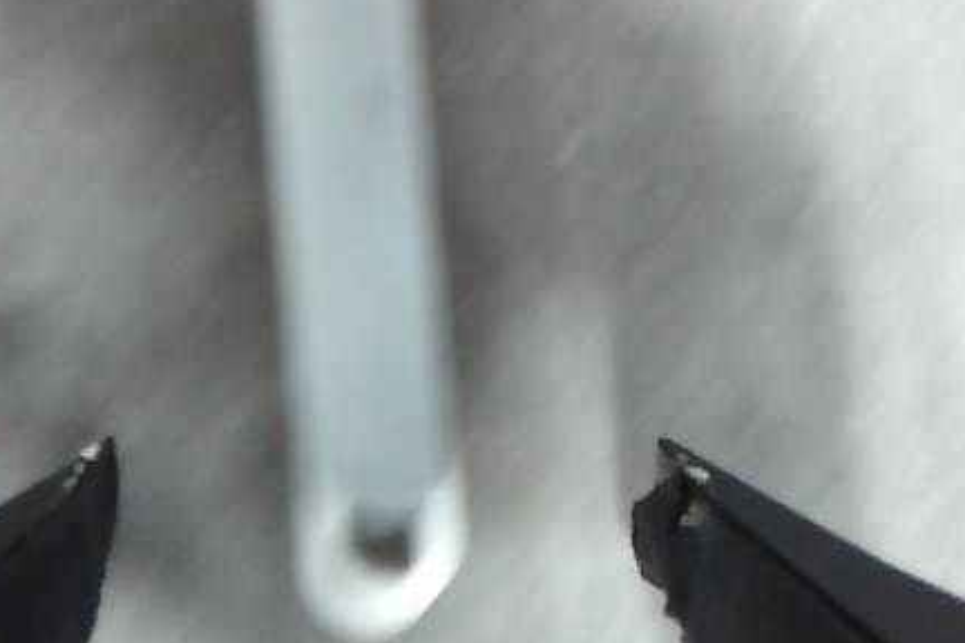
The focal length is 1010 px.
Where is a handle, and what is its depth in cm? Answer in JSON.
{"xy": [342, 184], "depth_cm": 14.3}
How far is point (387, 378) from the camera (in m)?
0.14
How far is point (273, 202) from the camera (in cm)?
14.2
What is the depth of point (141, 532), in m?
0.14
